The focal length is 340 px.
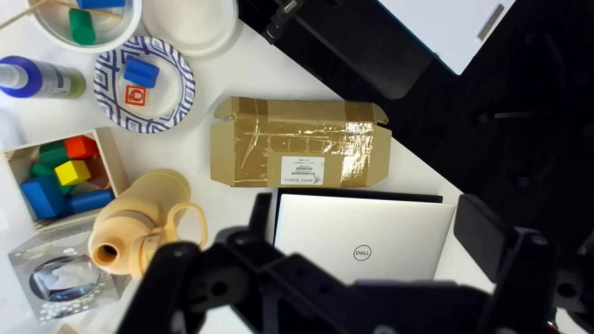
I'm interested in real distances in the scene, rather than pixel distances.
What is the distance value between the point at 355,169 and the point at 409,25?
23.9cm

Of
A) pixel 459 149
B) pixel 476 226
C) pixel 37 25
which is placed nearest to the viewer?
pixel 476 226

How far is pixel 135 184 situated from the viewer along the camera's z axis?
0.503m

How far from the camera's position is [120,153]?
0.573 metres

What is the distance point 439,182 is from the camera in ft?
2.319

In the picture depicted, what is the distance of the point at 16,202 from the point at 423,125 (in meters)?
1.419

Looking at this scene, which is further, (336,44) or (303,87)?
(303,87)

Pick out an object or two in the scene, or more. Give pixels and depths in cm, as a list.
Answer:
- silver laptop (362, 222): 63.7 cm

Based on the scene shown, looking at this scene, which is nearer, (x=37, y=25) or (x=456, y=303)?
(x=456, y=303)

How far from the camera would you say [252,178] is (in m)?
0.547

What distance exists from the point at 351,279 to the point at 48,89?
0.583 metres

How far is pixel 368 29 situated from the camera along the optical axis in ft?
1.565

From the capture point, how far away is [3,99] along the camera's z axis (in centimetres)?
52.5

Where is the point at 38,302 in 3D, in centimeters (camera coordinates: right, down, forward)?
(-38.1, 19.6, 49.8)

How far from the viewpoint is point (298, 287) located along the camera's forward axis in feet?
0.281

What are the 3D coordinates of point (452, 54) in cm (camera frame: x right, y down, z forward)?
(22.3, -16.6, 49.6)

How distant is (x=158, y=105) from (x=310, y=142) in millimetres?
260

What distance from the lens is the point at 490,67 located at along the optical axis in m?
1.519
